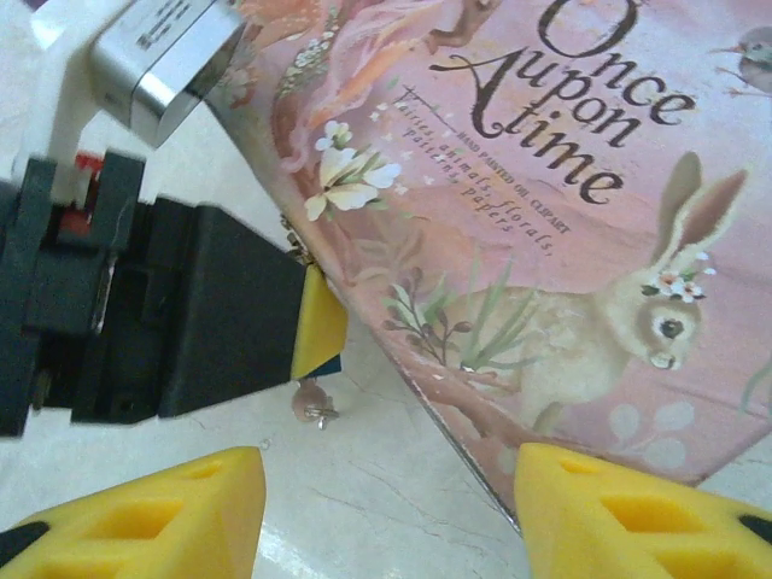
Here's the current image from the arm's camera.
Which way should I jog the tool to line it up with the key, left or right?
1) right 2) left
2
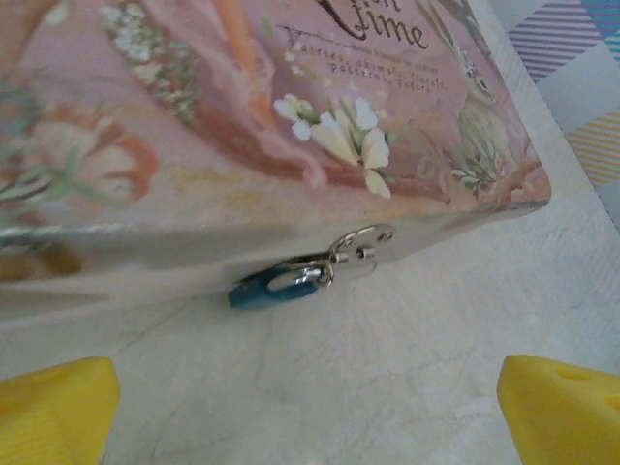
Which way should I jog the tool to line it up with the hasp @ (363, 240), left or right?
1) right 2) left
1
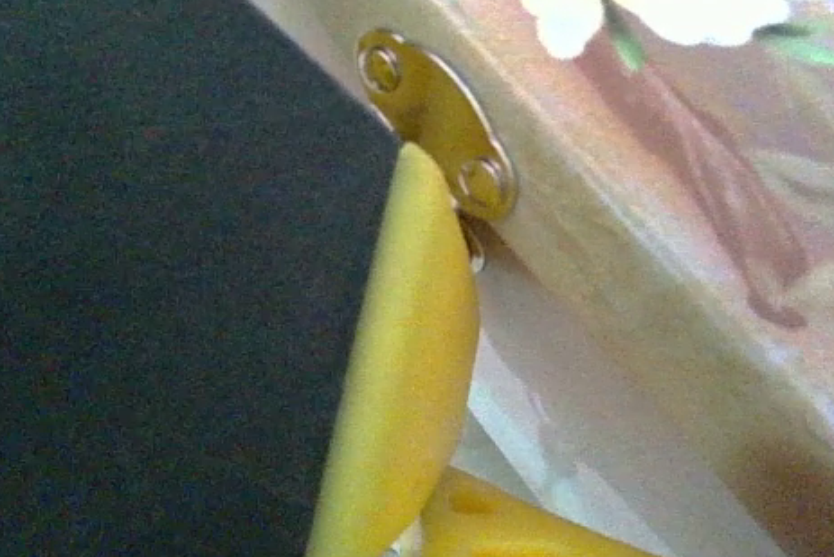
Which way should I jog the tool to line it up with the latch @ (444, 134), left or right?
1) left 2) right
2
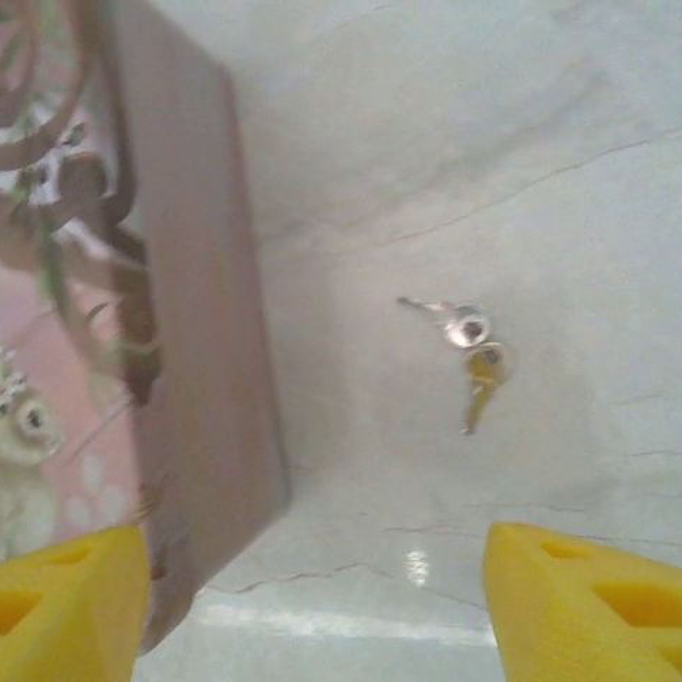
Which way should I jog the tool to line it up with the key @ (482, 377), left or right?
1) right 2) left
1
